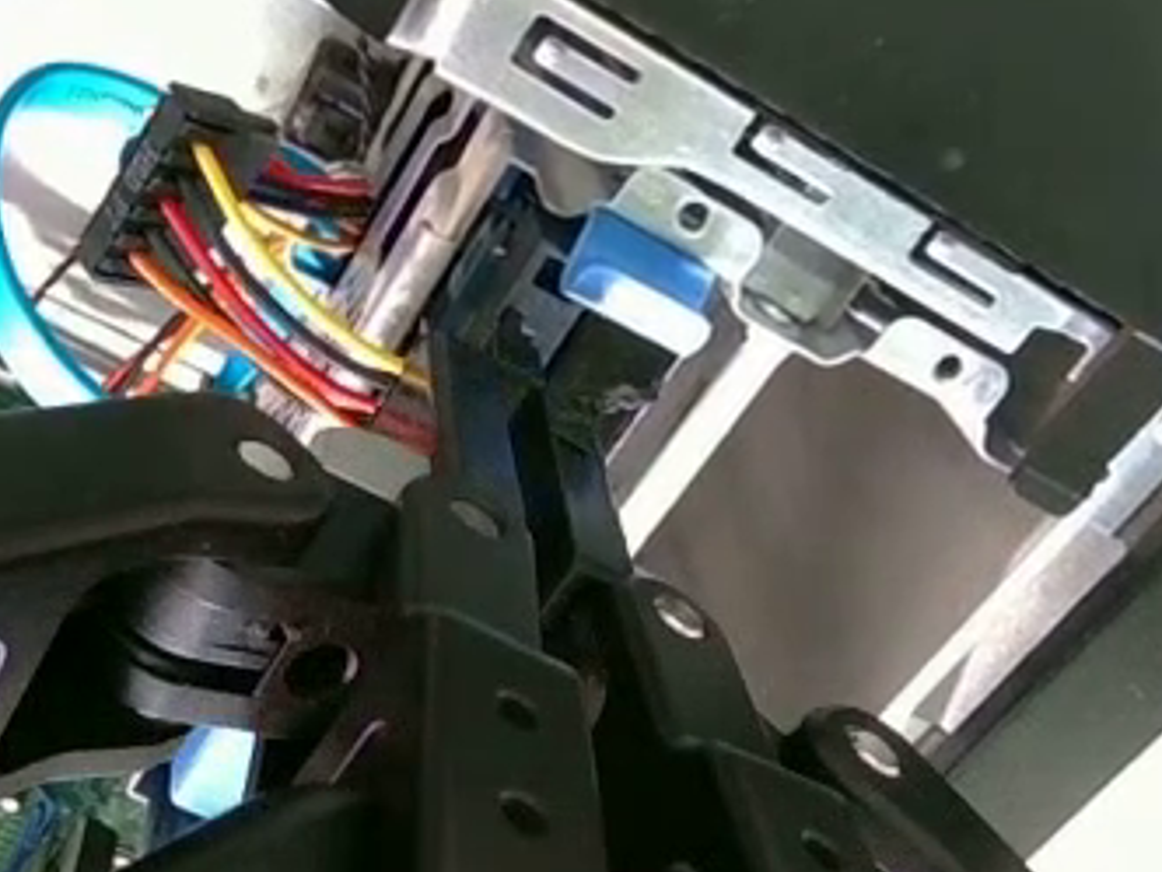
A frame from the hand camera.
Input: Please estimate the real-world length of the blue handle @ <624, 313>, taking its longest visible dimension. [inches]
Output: 0.7 in
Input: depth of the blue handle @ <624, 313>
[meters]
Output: 0.153 m
